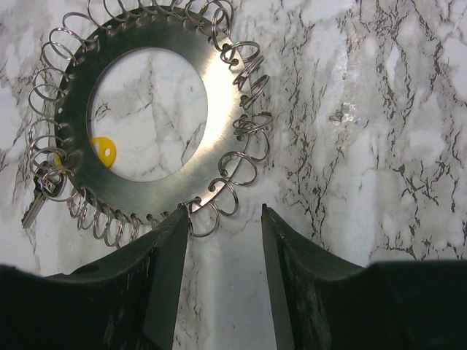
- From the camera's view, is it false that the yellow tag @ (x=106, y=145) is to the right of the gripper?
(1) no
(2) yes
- (2) yes
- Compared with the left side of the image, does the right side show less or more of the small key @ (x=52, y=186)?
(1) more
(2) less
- (2) less
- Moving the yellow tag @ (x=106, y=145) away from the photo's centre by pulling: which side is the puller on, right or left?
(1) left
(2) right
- (1) left
